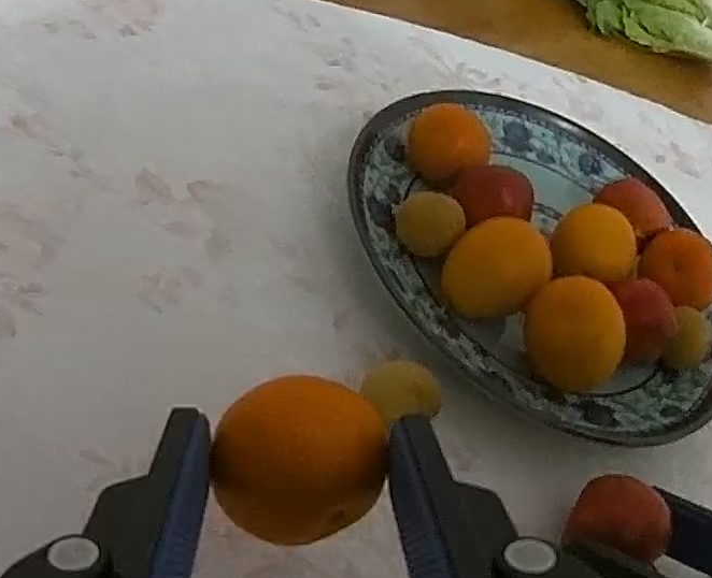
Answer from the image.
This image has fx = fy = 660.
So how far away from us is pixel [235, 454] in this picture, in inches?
around 4.6 inches
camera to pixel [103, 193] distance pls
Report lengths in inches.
around 8.4 inches
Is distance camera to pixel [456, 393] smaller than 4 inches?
nope
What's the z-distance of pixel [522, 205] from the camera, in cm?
around 22.9 centimetres
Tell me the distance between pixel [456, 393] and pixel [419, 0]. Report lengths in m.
around 0.300 metres
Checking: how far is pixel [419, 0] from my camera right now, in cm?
around 40.6 centimetres
